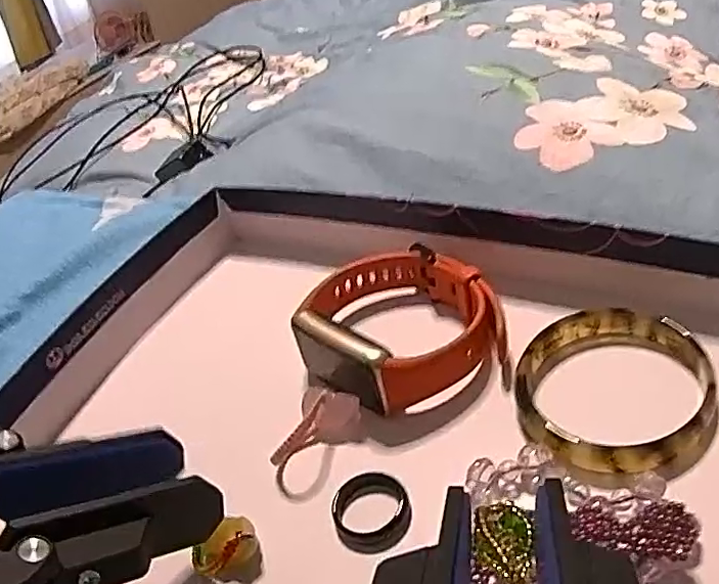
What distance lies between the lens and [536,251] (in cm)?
21.6

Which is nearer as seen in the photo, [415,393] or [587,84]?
[415,393]

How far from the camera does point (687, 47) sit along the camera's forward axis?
0.604 meters

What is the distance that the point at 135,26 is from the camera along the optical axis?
234.8 centimetres

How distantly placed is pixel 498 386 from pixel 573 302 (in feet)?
0.144

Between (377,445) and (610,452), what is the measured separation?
71 millimetres

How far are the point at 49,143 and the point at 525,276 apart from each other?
0.952m

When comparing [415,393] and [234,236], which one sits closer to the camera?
[415,393]

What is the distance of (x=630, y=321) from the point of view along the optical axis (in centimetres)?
19.2

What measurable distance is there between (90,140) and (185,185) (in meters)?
0.410

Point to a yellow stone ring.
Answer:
(227, 548)

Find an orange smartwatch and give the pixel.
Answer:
(400, 339)

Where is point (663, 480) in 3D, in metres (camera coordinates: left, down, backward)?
(-0.079, 0.050, -0.146)

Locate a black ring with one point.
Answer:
[372,507]

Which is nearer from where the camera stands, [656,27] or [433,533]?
[433,533]

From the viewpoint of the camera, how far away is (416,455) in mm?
183

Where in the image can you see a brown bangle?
(616, 396)

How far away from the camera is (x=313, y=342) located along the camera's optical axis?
0.202 meters

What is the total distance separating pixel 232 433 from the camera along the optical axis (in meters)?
0.211

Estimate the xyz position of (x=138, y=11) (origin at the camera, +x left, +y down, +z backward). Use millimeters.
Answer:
(956, -1145, -2303)

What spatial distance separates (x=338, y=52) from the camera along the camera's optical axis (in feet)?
2.949
